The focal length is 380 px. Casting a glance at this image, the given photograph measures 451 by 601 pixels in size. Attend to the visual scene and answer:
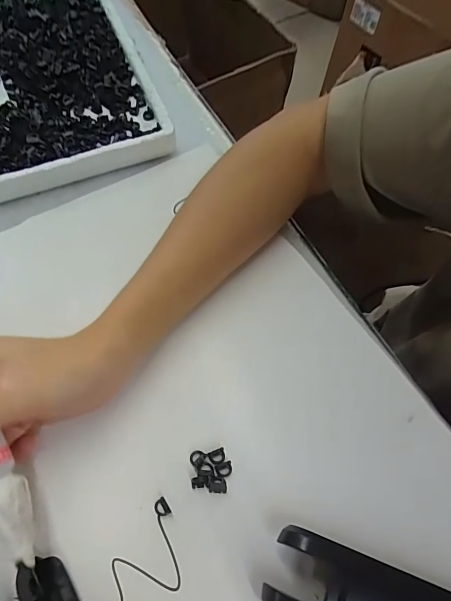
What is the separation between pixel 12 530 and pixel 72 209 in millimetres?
254

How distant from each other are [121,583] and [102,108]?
370 mm

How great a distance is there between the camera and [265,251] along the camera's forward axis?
0.981ft

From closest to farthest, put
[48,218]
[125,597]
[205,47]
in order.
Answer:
[125,597]
[48,218]
[205,47]

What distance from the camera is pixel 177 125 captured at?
1.162 ft

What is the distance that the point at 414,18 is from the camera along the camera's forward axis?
3.765 ft

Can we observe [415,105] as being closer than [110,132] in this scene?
Yes

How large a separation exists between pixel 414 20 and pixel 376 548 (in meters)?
1.283

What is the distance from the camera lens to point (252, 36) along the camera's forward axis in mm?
768

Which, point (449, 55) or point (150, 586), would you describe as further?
point (449, 55)

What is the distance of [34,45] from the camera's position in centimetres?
39.6

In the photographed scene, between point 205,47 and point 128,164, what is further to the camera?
point 205,47

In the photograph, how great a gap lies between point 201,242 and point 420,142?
0.420 ft

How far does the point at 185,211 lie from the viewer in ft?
0.853

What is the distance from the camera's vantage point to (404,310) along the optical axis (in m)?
0.401

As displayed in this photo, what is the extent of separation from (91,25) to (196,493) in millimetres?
449

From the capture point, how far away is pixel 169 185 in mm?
344

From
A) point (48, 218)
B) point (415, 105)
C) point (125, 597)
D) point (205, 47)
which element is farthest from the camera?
point (205, 47)

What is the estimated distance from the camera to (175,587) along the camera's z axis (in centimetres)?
17.5

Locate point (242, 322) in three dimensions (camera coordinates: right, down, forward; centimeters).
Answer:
(0.9, 1.9, 27.1)

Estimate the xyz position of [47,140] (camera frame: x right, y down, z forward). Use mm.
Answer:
(-149, -124, 326)

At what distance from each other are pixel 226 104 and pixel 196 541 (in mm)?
542

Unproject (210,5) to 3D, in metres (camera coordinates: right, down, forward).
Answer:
(-0.035, -0.422, 0.675)
